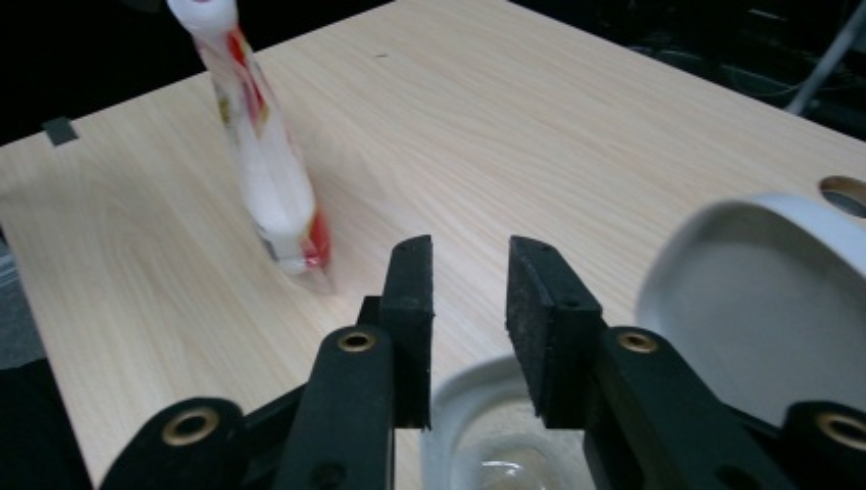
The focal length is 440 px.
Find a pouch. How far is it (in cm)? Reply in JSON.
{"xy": [270, 184], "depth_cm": 23.4}
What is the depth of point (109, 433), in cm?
24.1
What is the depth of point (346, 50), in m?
0.51
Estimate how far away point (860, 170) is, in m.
0.37
